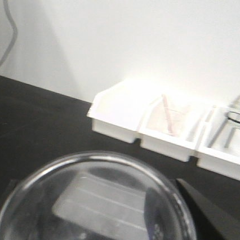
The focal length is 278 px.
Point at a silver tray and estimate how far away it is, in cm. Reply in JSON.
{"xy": [102, 205], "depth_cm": 11.2}
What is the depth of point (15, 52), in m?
1.179
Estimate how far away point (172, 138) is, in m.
0.718
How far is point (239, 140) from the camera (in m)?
0.833
